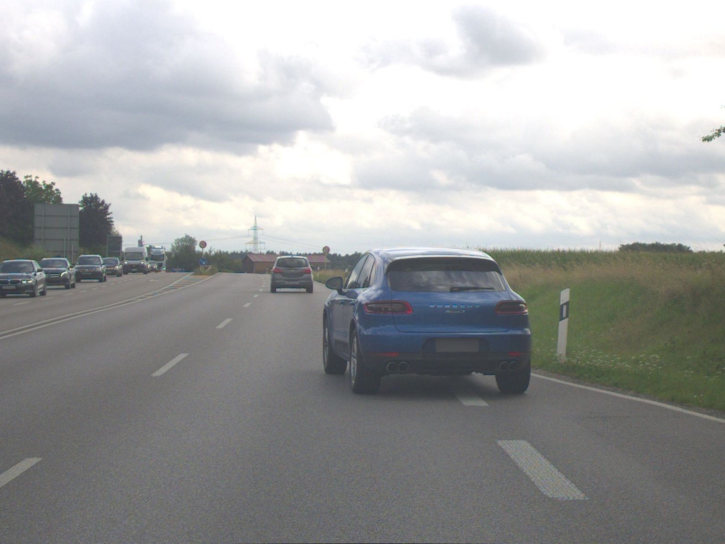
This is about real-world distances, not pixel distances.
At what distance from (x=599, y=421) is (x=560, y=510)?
528 centimetres

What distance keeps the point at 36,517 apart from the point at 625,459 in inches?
183

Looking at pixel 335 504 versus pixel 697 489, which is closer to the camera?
pixel 335 504

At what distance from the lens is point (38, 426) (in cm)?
1366

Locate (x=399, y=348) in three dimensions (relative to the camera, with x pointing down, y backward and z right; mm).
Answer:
(765, -15579, 371)

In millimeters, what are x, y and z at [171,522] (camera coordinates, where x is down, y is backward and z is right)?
(1409, -8789, -1083)

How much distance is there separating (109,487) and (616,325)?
63.9 ft

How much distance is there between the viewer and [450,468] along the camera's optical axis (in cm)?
1101

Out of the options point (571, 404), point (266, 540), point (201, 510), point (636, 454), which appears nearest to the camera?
point (266, 540)

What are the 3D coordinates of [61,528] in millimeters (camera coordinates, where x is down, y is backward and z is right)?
(1409, -8580, -1662)

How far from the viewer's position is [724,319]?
2466 cm

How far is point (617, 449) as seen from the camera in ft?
40.5

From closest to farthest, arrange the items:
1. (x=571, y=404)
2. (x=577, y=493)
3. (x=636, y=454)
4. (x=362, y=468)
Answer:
(x=577, y=493) → (x=362, y=468) → (x=636, y=454) → (x=571, y=404)

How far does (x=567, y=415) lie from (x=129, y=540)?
23.7 ft

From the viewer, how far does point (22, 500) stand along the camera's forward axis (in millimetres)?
9533

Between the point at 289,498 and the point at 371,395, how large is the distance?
6881mm

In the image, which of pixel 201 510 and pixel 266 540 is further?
pixel 201 510

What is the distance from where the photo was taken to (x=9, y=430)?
13.3 m

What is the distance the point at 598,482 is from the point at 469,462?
121 centimetres

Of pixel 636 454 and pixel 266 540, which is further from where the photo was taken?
pixel 636 454

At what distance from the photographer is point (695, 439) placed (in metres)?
13.0

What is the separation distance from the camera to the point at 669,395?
1733 cm

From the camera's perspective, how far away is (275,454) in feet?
38.5
